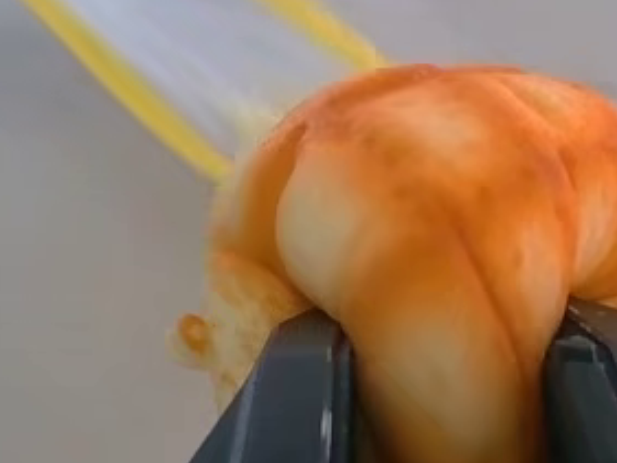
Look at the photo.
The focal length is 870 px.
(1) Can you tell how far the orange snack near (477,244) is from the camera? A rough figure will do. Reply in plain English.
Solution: Around 3 inches.
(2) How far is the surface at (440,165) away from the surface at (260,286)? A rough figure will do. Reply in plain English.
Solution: They're about 1 inch apart.
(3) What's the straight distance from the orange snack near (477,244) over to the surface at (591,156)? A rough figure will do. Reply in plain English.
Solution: It comes to 1 inch.
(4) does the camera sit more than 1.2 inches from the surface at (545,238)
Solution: yes
